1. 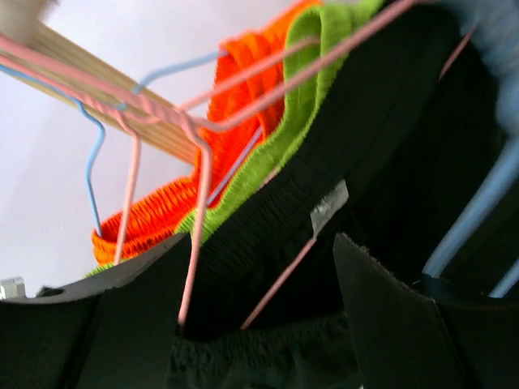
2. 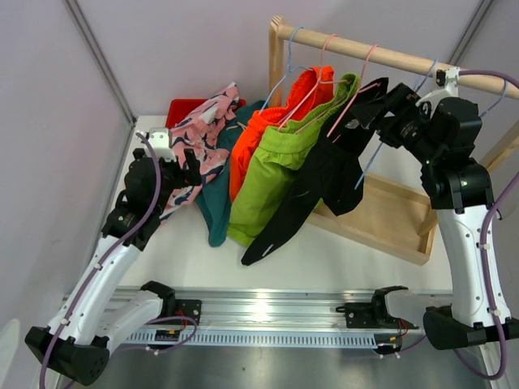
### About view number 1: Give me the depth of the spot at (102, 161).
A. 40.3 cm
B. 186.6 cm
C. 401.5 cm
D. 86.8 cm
D. 86.8 cm

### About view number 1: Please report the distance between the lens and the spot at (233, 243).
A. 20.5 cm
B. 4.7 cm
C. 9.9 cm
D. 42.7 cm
A. 20.5 cm

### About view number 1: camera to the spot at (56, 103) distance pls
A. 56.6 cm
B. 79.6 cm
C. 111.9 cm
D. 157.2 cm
B. 79.6 cm

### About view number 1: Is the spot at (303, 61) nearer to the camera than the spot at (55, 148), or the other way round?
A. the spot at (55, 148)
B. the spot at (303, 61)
B. the spot at (303, 61)

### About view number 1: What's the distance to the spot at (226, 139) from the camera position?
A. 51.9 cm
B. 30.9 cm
B. 30.9 cm

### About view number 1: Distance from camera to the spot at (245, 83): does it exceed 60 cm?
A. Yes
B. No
B. No

